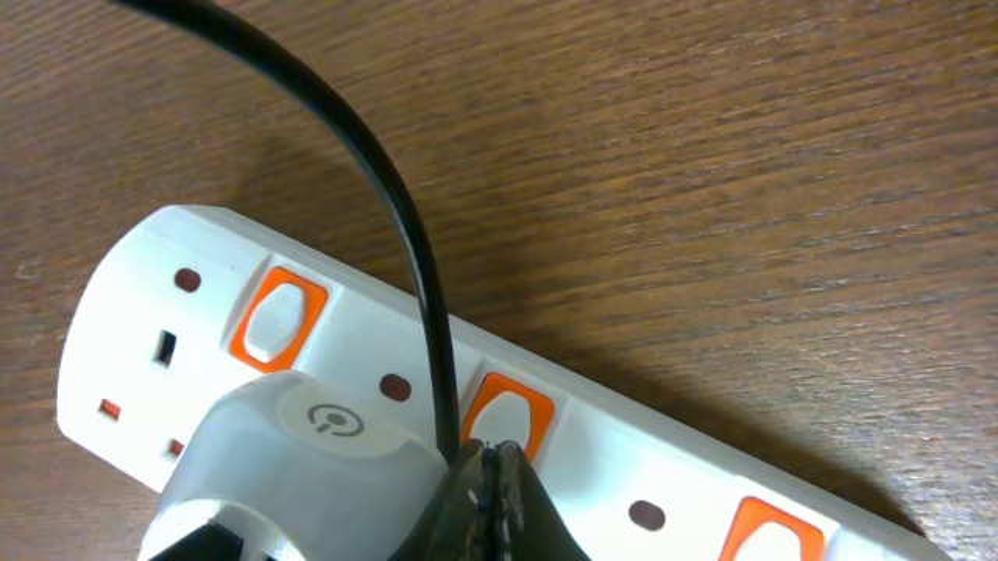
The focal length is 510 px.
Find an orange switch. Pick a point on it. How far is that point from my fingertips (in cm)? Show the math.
Where the fingertips would meet: pixel (493, 465), depth ~ 9.5 cm
Orange switch: pixel (510, 413), depth ~ 10.1 cm
Forward = object depth - fingertip depth = 10.1 - 9.5 = 0.6 cm
Right of the fingertips ~ 0.3 cm
Down from the fingertips ~ -0.8 cm
Total distance = sqrt(forward**2 + right**2 + down**2) = sqrt(0.6**2 + 0.3**2 + (-0.8)**2) = 1.0 cm
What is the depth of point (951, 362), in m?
0.102
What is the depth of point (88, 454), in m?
0.159
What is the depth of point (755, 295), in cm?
10.9
